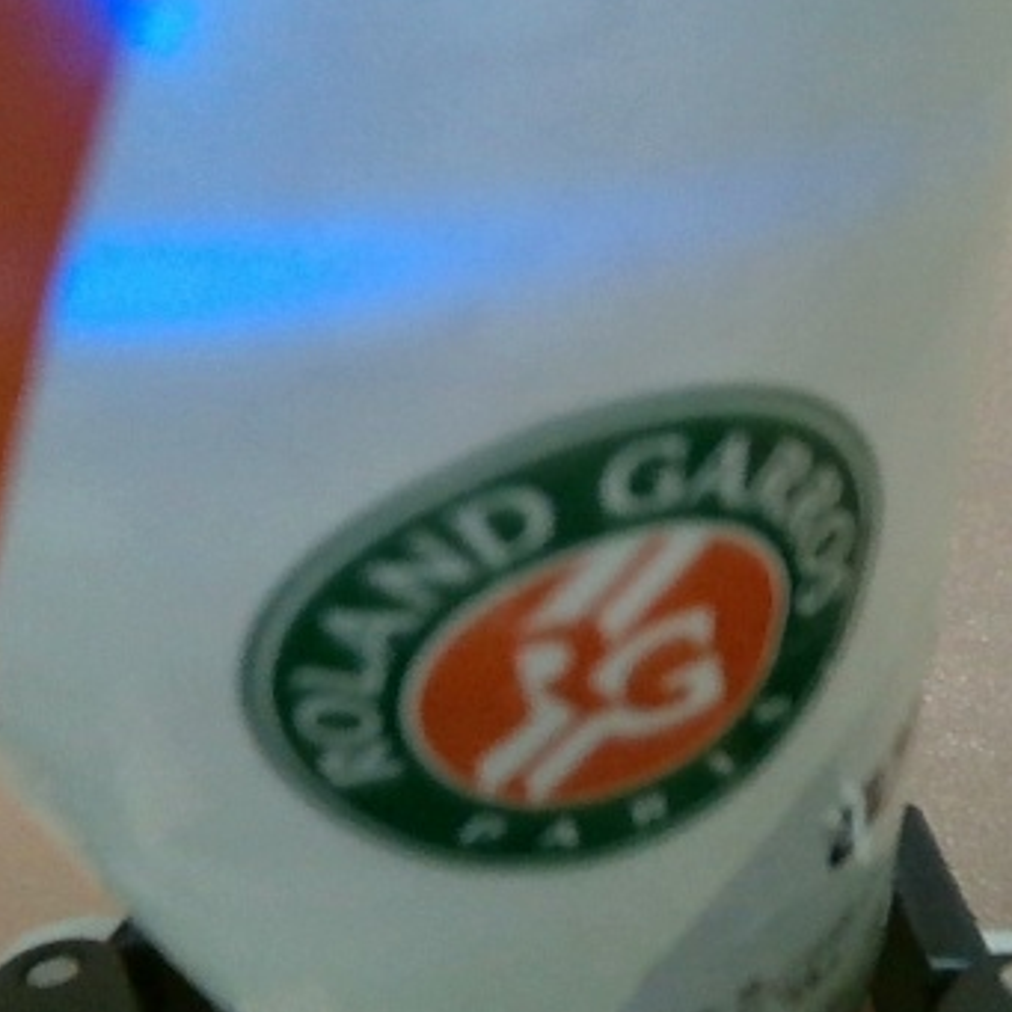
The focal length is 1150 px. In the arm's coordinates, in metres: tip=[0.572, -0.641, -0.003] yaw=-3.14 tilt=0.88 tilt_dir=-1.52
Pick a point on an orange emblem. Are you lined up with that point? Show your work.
Orange emblem: pixel (568, 666)
Going straight down, the gripper lands at: (575, 889)
Gap right in the picture ≈ 0.013 m
Gap up in the picture ≈ -0.031 m, after correcting for the viewing angle (in raw pixels, the point is above the landing spot)
Picture right, in the arm's axes = (cos(yaw), sin(yaw)) = (cos(-3.14), sin(-3.14)) = (-1.000, -0.002)
Picture up, in the arm's axes = (-sin(yaw), cos(yaw)) = (0.002, -1.000)
Move = gap right × picture right + gap up × picture up = 0.013 × (-1.000, -0.002) + (-0.031) × (0.002, -1.000) = (-0.013, 0.031) m
Goal = tip + move = (0.572, -0.641) + (-0.013, 0.031) = (0.559, -0.610) m
Distance to move = √((-0.013)² + 0.031²) = 0.034 m
Lined up (within 0.02 m)? 0.034 ≥ 0.02, so no
